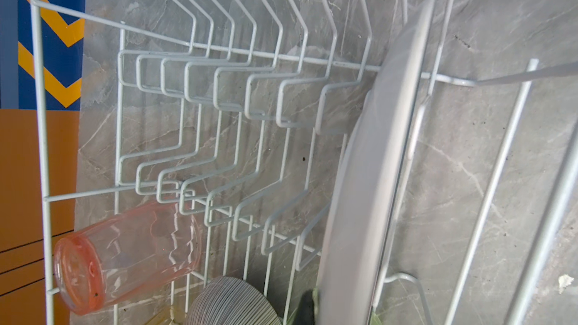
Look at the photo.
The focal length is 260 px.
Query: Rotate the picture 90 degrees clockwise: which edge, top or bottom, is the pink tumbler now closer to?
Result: top
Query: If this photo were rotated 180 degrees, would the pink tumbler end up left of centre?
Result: no
